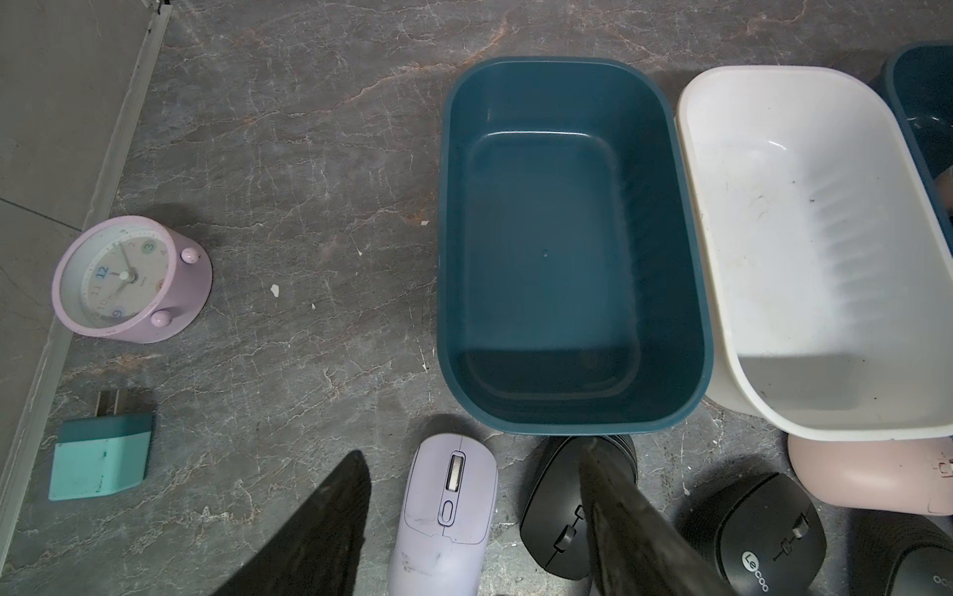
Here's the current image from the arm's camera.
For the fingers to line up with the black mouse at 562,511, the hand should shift five centimetres to the right.
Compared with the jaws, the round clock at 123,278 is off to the left.
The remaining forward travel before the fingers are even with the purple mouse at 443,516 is six centimetres.
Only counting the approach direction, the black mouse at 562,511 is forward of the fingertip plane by six centimetres.
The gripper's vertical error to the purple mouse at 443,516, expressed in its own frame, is twelve centimetres down.
